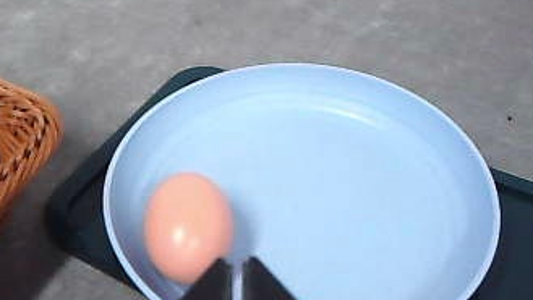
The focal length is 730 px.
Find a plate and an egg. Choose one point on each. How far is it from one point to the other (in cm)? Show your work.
Plate: at (362, 195), depth: about 39.8 cm
Egg: at (190, 222), depth: about 34.1 cm
Gap in the image plane: about 9.0 cm
Depth gap = 39.8 - 34.1 = 5.7 cm
Straight-line distance = sqrt(gap in the image plane^2 + depth gap^2) = sqrt(9.0^2 + 5.7^2) = 10.7 cm
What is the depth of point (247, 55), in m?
0.51
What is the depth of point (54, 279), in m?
0.37
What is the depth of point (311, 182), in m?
0.41
